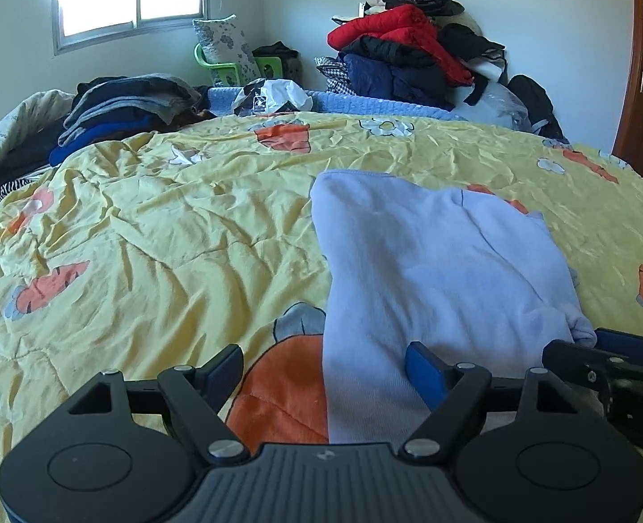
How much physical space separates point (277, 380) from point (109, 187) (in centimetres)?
33.0

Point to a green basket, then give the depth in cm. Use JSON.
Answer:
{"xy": [235, 62], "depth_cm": 170.1}

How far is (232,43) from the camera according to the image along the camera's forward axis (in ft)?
5.510

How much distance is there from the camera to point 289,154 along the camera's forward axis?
39.3 cm

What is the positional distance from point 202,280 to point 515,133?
65.0cm

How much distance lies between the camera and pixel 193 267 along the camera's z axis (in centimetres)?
23.7

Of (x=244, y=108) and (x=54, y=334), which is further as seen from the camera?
(x=244, y=108)

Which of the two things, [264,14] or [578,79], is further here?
[264,14]

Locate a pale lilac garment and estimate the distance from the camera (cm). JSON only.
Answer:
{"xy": [436, 277], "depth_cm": 19.8}

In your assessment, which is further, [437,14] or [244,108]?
[437,14]

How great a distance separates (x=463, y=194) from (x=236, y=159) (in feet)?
0.844

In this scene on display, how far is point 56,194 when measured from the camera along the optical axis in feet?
1.060

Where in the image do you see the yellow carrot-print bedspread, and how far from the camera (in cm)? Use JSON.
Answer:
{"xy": [172, 241], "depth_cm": 26.2}

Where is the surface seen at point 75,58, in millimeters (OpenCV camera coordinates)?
(-1360, -1128, 1199)

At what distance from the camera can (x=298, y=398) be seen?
0.160 m

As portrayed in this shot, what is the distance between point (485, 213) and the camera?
0.243 metres

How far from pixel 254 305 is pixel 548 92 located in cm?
205.5

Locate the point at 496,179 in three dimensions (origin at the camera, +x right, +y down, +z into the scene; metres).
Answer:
(0.221, -0.105, 0.374)

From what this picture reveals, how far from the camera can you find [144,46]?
4.974ft

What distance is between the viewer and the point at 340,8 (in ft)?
5.913
